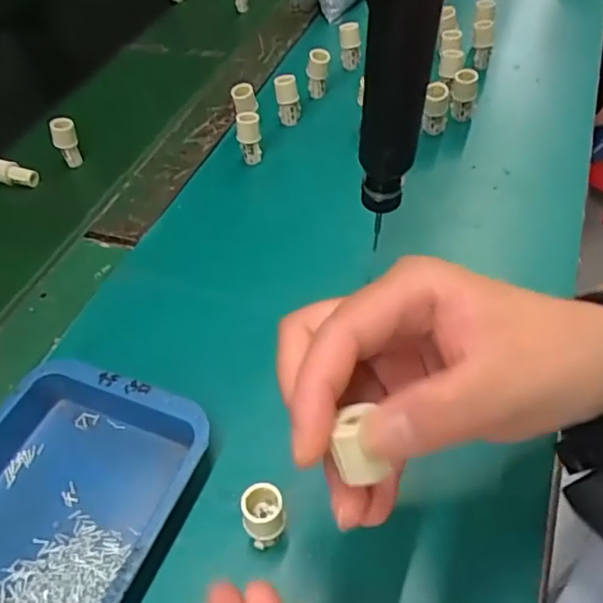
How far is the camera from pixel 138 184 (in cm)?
48.9

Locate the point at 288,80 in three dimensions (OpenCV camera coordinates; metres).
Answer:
(-0.011, -0.189, 0.512)

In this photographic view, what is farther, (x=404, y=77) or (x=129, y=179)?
(x=129, y=179)

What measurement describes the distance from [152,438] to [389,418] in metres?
0.201

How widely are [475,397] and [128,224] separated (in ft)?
1.150

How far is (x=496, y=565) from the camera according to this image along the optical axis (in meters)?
0.303

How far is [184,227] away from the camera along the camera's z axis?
1.518 ft

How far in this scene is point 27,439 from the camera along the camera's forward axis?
0.339 m

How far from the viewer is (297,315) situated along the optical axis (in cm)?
22.4

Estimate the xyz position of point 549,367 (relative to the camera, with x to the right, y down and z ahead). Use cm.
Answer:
(8.0, 2.1, 19.2)

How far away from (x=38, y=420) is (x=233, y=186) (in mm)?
242

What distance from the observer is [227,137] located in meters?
0.525

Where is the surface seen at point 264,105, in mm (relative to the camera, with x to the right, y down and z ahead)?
(-34, -180, 549)

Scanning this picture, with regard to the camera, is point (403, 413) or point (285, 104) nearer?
point (403, 413)

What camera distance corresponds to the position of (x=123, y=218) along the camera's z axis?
1.524 feet

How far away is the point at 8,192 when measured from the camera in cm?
51.4

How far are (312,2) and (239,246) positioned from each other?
0.374m

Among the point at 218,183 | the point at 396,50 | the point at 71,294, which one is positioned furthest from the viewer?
the point at 218,183

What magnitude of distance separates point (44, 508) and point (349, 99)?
433mm

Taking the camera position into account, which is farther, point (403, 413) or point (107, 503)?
point (107, 503)

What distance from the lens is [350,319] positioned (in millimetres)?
198

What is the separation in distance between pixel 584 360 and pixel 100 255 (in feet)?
1.135

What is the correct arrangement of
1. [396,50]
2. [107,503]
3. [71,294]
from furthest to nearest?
[71,294], [107,503], [396,50]
